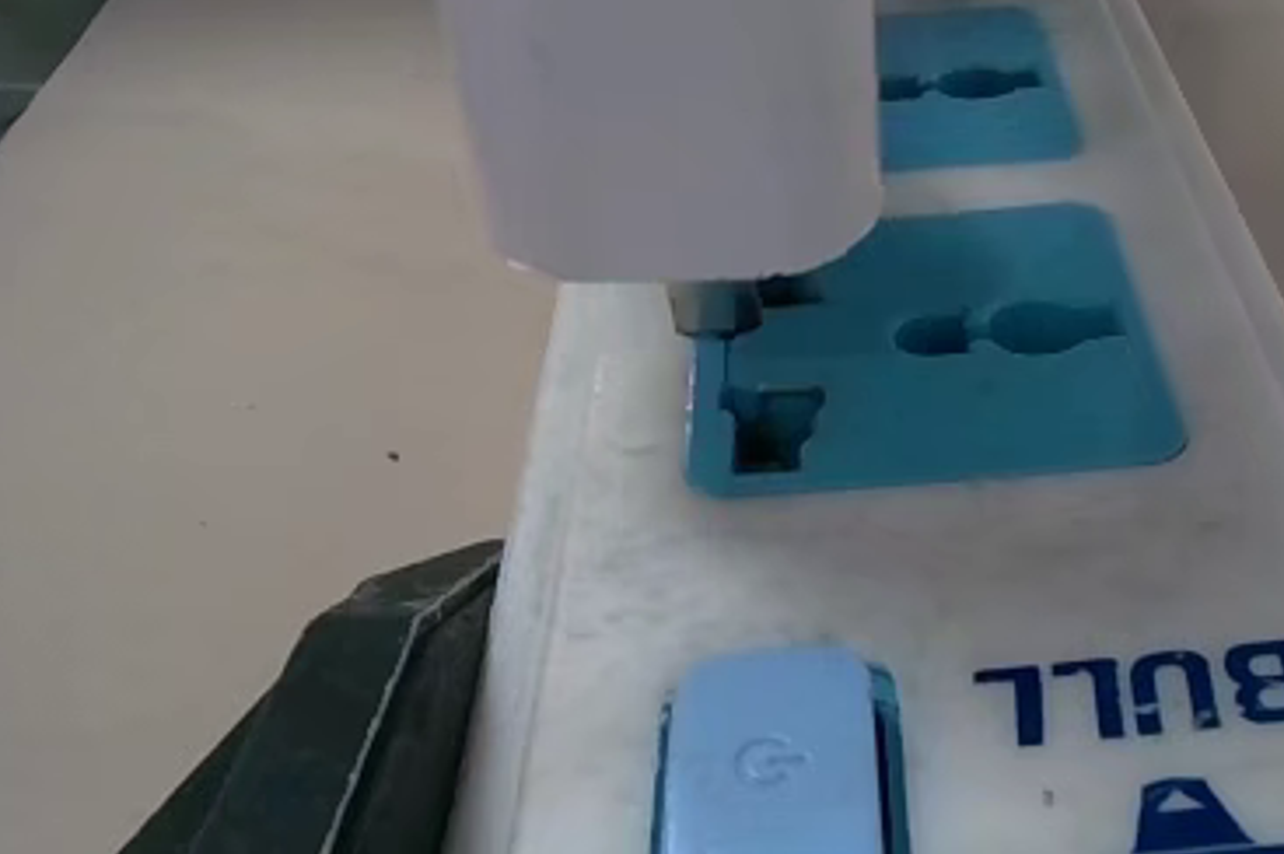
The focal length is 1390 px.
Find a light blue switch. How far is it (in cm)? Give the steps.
Pixel: (767, 813)
Edges: (662, 822), (882, 808)
Span in pixels = √((882 − 662)² + (822 − 808)²) = 220 px
True span ≈ 1.1 cm
Depth = focal length × true span / span in pixels = 1390 × 1.1 / 220 = 7.0 cm
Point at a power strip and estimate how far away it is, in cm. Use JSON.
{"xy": [1005, 645], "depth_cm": 7.5}
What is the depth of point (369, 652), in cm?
7.7
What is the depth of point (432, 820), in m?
0.071
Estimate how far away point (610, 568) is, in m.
0.082
